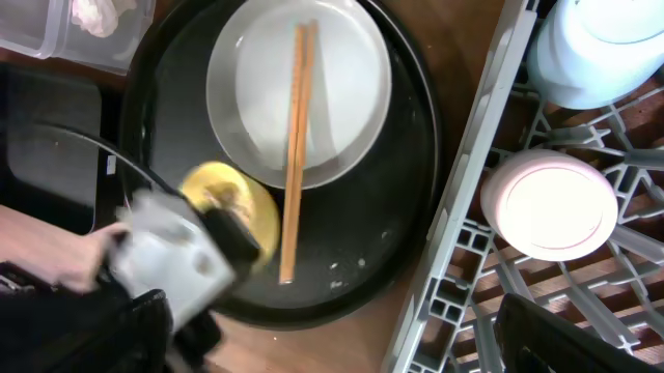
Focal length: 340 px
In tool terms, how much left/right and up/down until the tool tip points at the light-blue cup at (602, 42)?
right 13.4 cm, then up 6.7 cm

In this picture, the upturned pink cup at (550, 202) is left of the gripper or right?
right

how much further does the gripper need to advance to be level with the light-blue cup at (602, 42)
10.8 cm

